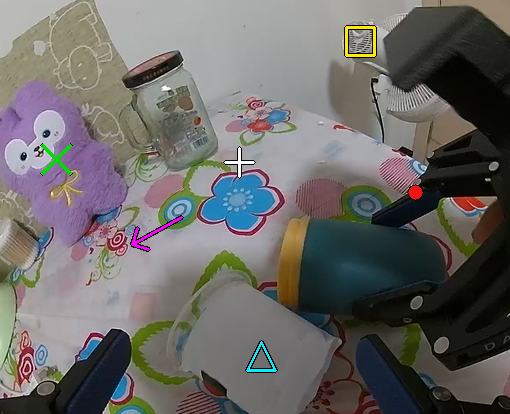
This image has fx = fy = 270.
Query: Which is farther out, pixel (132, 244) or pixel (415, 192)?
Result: pixel (132, 244)
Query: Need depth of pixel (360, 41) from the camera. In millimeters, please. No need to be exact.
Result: 454
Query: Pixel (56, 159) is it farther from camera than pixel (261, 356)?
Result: yep
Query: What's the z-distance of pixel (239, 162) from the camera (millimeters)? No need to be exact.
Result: 326
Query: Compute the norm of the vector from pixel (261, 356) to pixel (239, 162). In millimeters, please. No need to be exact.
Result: 252
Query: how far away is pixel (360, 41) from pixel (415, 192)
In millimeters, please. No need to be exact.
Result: 465
